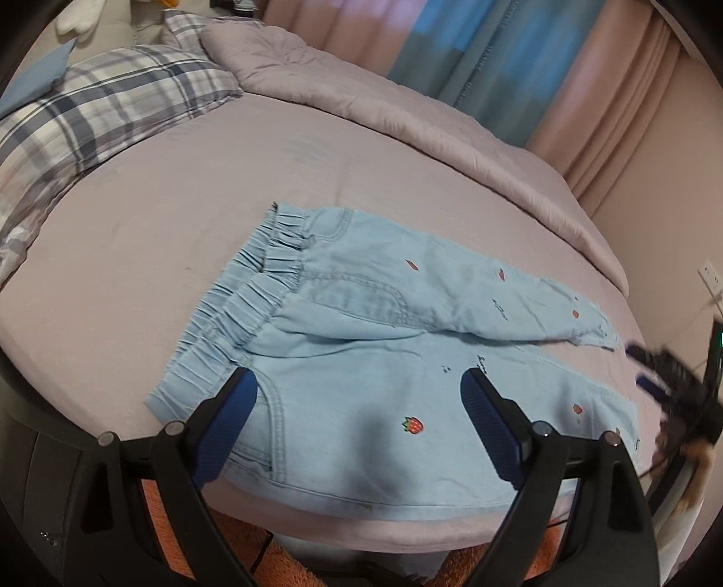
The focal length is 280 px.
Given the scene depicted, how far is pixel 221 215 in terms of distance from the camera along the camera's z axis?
0.839 feet

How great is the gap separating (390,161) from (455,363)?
423mm

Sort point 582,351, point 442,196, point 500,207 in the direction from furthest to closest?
point 500,207
point 442,196
point 582,351

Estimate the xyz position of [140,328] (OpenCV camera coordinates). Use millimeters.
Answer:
(-167, 25, 158)

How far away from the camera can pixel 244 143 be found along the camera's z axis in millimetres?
366

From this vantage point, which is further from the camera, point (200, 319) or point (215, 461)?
point (200, 319)

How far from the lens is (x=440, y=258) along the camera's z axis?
0.30 m

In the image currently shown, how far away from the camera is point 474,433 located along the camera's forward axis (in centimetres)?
19.6

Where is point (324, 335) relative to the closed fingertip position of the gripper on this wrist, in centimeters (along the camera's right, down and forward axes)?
(-2.6, -0.7, 6.1)

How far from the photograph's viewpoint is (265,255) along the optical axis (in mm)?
212

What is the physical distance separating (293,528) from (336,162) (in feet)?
1.52

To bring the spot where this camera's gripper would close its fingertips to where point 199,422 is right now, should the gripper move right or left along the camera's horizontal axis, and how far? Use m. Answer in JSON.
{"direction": "left", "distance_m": 0.051}

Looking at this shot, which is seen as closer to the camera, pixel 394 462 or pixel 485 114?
pixel 394 462

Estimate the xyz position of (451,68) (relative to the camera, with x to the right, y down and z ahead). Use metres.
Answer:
(0.431, -1.106, 0.968)

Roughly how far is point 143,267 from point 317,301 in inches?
6.36

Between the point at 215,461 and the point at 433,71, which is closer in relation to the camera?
the point at 215,461

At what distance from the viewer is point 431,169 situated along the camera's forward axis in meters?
0.56

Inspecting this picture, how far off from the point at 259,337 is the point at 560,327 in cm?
36.8

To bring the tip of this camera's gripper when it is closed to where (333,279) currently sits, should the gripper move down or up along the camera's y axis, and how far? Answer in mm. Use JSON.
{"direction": "up", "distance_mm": 47}

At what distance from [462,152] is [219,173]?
0.58 meters

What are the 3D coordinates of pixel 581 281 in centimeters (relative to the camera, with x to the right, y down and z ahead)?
(56.2, -3.4, 55.5)

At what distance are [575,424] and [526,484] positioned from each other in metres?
0.32

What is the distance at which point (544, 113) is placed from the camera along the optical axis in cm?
101.3

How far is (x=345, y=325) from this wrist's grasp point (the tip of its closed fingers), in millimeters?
73

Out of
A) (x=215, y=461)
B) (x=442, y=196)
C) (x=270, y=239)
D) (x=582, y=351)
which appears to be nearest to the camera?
(x=215, y=461)

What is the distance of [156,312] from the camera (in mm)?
171

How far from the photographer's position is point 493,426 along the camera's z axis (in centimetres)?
7.8
